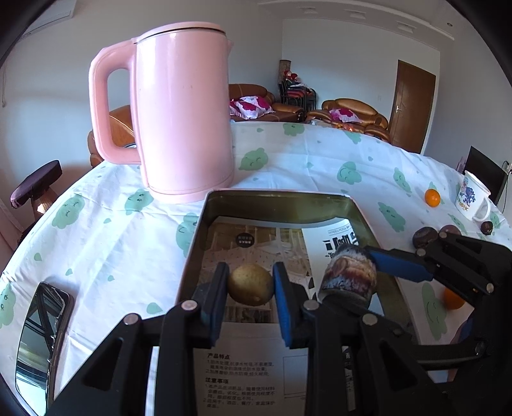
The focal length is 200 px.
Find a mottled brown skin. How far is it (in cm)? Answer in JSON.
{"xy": [349, 272], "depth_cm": 10.4}
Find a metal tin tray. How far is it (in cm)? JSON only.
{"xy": [278, 195], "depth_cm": 19.1}
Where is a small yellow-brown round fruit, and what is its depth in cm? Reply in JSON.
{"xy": [250, 285], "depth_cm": 10.1}
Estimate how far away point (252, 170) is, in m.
0.316
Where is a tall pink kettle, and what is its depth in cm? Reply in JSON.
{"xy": [182, 112], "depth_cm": 19.0}
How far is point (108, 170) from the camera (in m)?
0.269
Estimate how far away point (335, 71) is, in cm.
295.6
